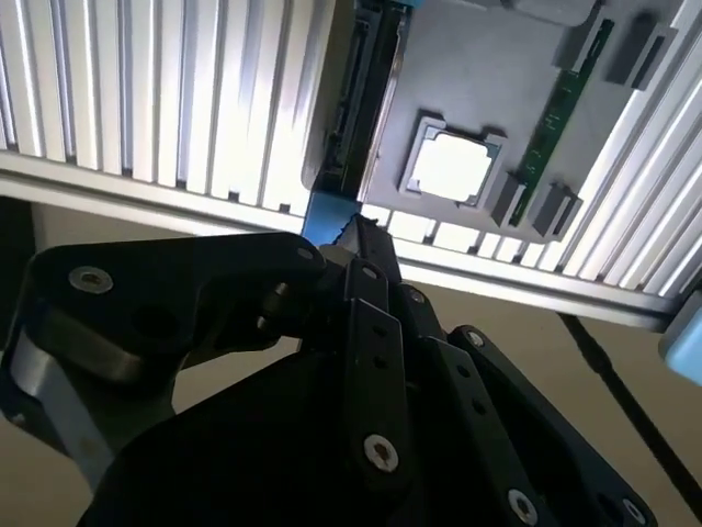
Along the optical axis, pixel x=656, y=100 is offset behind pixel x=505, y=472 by 22.2cm.
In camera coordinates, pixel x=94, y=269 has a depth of 7.7cm.
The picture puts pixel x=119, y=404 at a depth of 6.8cm.
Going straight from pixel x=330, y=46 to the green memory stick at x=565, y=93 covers 15.3cm.
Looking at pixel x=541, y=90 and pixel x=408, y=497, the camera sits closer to pixel x=408, y=497.
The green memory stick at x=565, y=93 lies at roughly 27.7cm from the camera.
